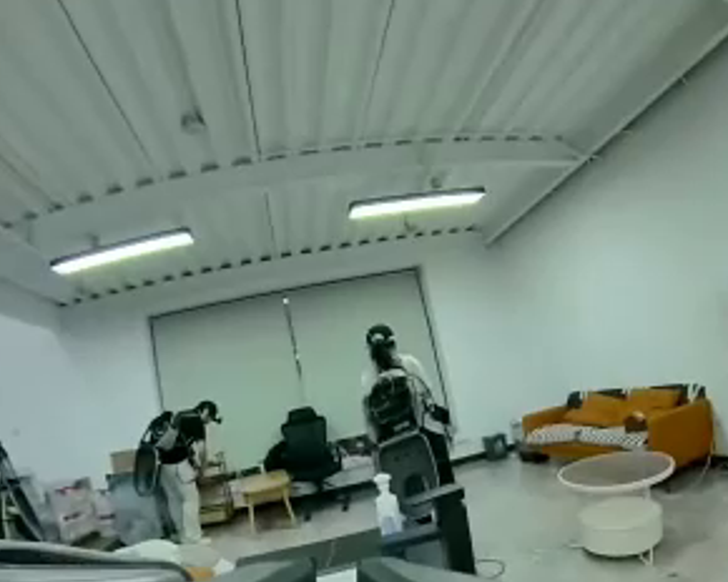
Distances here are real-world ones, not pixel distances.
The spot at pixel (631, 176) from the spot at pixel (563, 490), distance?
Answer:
approximately 2.746m
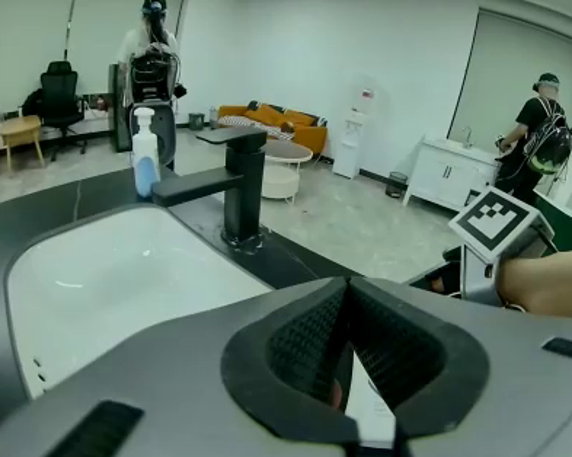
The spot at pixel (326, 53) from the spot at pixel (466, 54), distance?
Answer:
approximately 1.990m
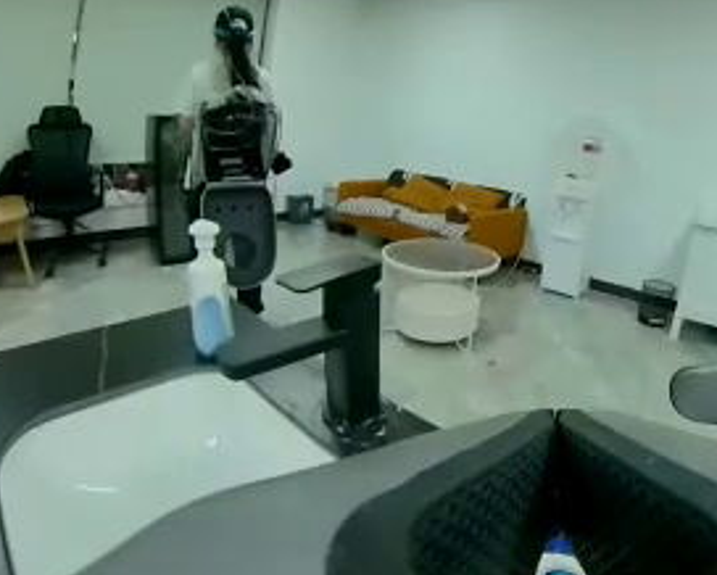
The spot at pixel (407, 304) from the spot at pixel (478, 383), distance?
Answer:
approximately 0.560m
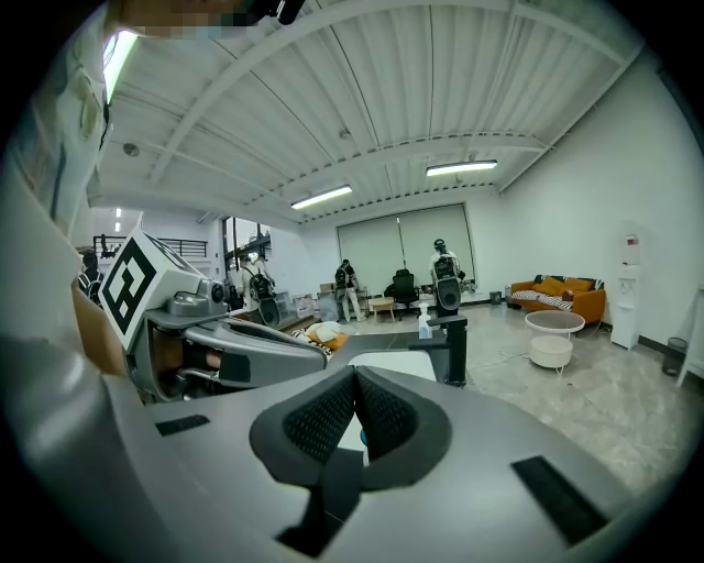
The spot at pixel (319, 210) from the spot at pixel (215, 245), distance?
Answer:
approximately 4.373m
